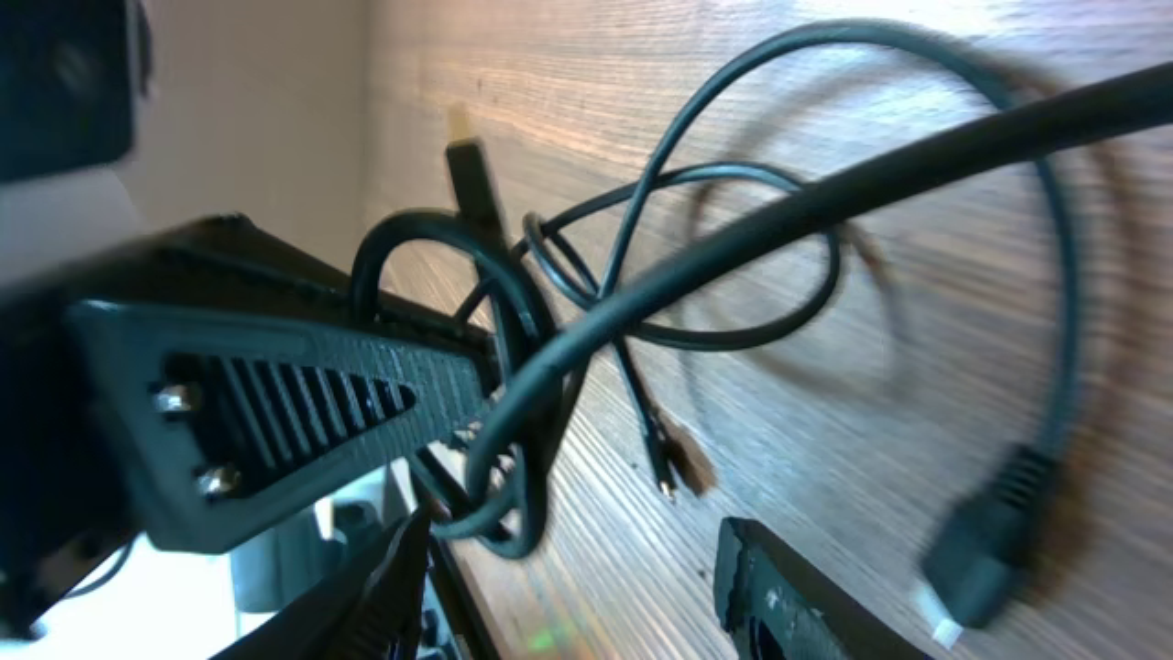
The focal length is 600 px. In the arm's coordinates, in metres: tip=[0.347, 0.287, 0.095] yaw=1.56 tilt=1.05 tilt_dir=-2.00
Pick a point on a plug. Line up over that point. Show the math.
Plug: at (979, 558)
Going straight down, the gripper lands at: (936, 452)
Offset right in the picture ≈ 0.016 m
Offset up in the picture ≈ -0.019 m
Picture right, in the arm's axes = (cos(yaw), sin(yaw)) = (cos(1.56), sin(1.56)) = (0.011, 1.000)
Picture up, in the arm's axes = (-sin(yaw), cos(yaw)) = (-1.000, 0.011)
Move = offset right × picture right + offset up × picture up = 0.016 × (0.011, 1.000) + (-0.019) × (-1.000, 0.011) = (0.019, 0.016) m
Goal = tip + move = (0.347, 0.287) + (0.019, 0.016) = (0.366, 0.303) m
Distance to move = √(0.019² + 0.016²) = 0.025 m
Lined up already (within 0.02 m)? 0.025 ≥ 0.02, so no
